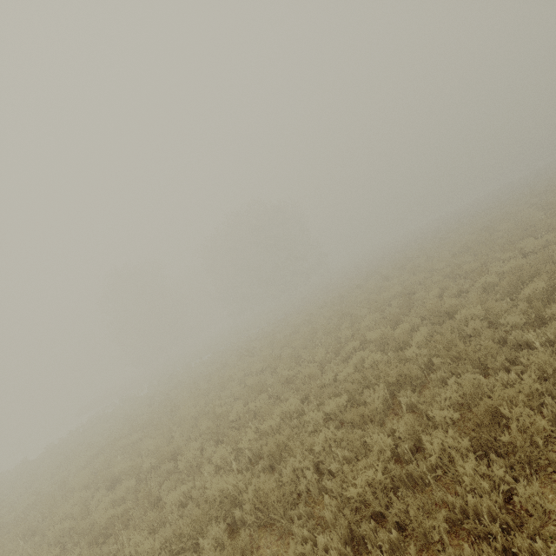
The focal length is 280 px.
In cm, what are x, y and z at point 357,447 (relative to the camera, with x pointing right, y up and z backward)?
(144, -308, -504)

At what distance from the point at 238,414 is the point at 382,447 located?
544 cm

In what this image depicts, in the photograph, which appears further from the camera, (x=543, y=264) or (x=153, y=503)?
(x=543, y=264)

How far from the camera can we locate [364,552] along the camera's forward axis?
3576 mm

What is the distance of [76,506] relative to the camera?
822 cm

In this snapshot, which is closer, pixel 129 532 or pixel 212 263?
pixel 129 532

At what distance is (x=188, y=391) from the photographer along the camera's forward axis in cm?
1677

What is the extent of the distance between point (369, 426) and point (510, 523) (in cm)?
239

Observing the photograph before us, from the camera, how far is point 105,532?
6.53 metres

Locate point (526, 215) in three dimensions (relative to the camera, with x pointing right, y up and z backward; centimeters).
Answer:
(1435, 358, -1603)

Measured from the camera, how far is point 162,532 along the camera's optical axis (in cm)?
520

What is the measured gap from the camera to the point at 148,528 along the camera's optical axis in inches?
224

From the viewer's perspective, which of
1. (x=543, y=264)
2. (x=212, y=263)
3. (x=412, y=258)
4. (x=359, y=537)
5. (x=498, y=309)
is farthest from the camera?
(x=212, y=263)

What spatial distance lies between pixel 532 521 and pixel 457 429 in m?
1.49

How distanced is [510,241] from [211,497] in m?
14.8

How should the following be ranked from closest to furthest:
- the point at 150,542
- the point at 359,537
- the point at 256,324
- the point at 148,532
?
the point at 359,537 → the point at 150,542 → the point at 148,532 → the point at 256,324

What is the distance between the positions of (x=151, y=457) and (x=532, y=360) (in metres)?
10.7

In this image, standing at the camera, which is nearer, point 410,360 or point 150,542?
point 150,542
